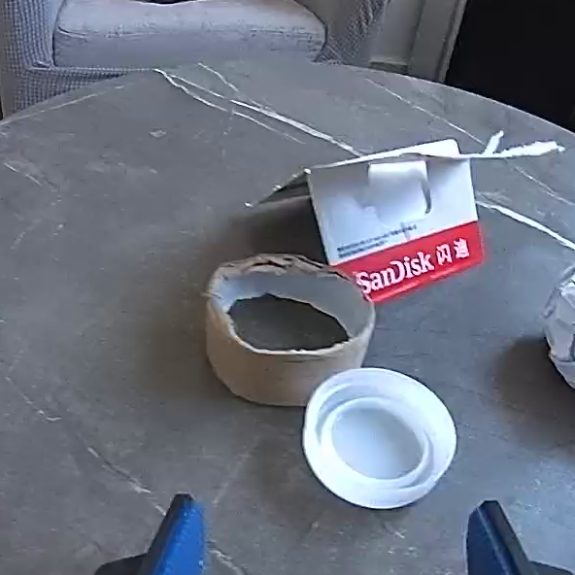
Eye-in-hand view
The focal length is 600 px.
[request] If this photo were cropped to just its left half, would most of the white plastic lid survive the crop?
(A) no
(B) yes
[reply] (A) no
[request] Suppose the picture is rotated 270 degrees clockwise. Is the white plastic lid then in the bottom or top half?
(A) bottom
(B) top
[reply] (B) top
